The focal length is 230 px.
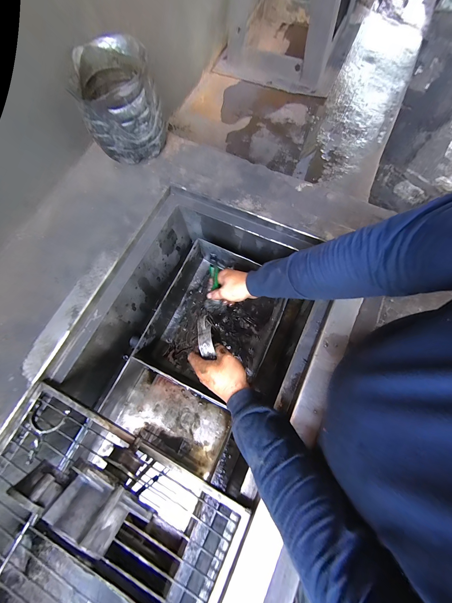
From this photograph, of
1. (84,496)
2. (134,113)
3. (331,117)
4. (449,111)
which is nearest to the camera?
(84,496)

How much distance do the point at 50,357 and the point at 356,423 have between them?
0.513 metres

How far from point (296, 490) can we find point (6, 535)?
0.481 metres

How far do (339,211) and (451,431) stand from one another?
0.451 metres

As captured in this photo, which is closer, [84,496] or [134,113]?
[84,496]

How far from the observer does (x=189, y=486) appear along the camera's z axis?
0.386 meters

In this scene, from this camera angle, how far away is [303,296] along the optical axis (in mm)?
432

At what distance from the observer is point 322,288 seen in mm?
388

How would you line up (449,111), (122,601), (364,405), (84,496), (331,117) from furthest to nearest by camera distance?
(449,111)
(331,117)
(122,601)
(84,496)
(364,405)

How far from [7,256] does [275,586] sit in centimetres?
75.4

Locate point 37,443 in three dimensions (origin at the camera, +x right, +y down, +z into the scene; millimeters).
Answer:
(-321, 241, 402)

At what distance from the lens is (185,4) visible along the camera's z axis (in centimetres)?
63.1

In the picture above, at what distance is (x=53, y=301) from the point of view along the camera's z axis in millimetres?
474

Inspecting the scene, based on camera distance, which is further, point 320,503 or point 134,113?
point 134,113

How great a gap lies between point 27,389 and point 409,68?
4.737ft

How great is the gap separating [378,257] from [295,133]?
656 mm

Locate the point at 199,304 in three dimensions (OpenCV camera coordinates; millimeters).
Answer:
(-73, 8, 661)

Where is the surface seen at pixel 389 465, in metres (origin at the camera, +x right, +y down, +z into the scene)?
(0.148, 0.147, 0.213)

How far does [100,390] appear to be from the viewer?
0.597 m

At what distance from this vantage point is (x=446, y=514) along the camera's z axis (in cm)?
16.1

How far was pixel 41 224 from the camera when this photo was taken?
1.694 ft

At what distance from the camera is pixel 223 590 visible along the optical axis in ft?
1.126

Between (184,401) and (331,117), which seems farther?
(331,117)
